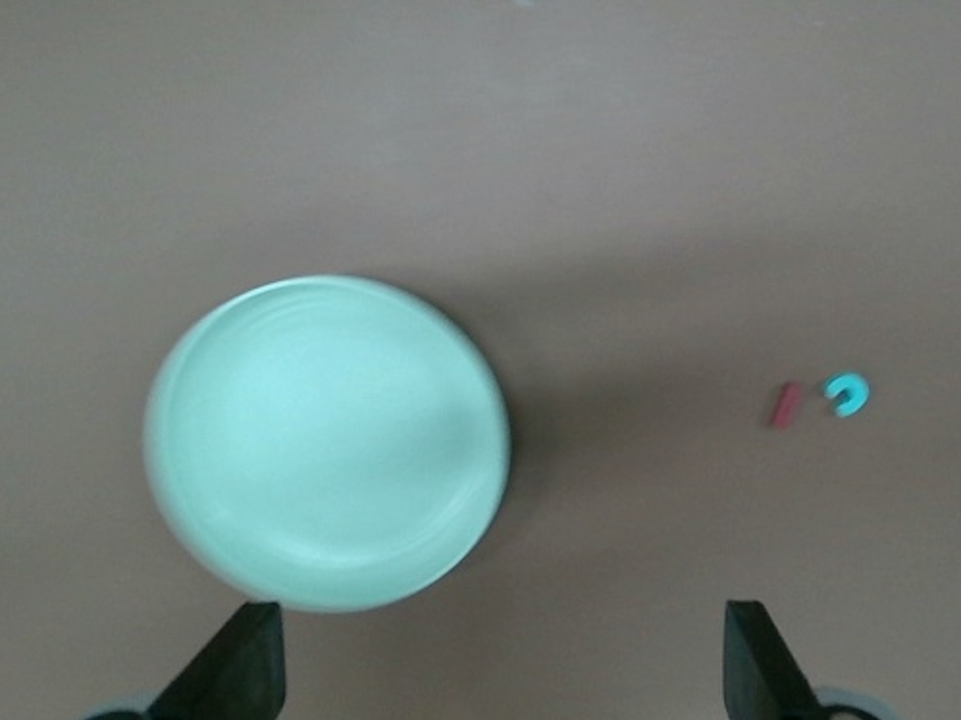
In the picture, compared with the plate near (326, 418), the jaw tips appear lower.
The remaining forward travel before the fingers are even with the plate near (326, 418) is 274 millimeters.
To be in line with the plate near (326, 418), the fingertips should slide 123 millimeters to the left.
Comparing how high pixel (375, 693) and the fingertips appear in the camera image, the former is lower.
